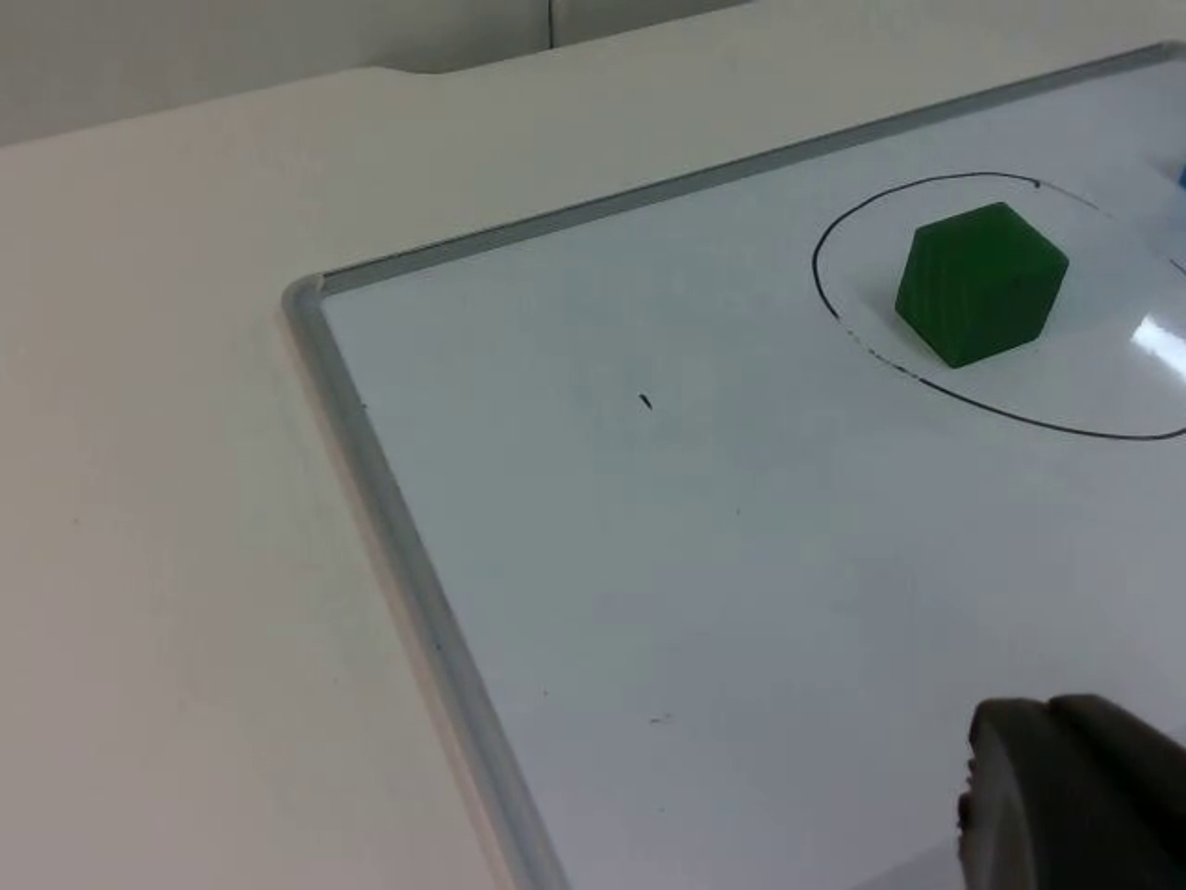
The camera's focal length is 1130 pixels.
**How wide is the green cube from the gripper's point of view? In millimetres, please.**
79

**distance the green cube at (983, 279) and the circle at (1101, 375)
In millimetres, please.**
84

